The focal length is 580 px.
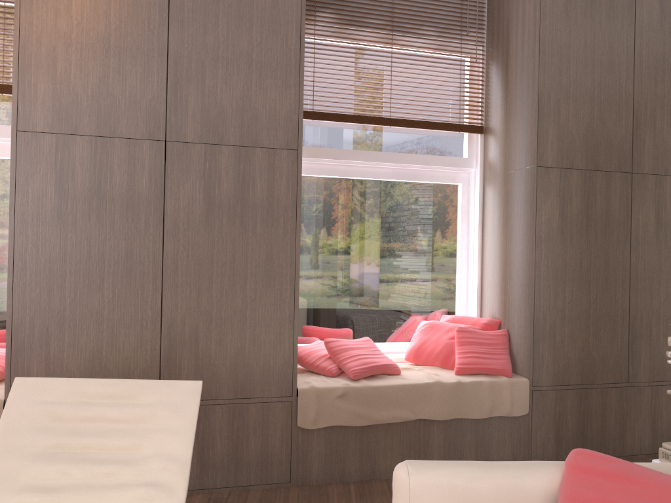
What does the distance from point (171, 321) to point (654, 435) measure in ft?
10.1

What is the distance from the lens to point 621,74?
3628mm

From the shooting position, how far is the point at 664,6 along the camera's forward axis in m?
3.71

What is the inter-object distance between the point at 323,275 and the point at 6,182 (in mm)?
1989

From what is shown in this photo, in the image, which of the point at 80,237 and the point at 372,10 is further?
the point at 372,10

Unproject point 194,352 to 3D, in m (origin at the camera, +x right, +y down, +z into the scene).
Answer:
(-0.72, 0.52, 2.97)

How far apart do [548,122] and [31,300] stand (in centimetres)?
300

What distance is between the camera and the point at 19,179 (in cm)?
276

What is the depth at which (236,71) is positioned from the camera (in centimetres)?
302

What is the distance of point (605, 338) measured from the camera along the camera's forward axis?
3.60m

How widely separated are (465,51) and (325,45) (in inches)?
40.3

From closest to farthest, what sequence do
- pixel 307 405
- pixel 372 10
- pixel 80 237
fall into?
1. pixel 80 237
2. pixel 307 405
3. pixel 372 10

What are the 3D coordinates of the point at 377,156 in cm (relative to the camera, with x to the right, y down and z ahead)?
(28, -63, 390)

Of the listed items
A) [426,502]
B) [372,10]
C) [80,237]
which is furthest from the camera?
[372,10]

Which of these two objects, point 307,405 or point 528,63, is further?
point 528,63

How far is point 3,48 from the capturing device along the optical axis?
3261 millimetres

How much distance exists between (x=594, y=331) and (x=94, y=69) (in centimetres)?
319

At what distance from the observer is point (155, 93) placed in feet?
9.58

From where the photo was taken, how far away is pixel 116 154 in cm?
287

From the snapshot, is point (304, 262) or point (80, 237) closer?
point (80, 237)

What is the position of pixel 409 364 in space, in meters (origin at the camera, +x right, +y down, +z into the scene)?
(0.48, 0.73, 3.77)

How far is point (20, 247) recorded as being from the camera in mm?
2765

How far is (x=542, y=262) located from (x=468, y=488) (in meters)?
2.39
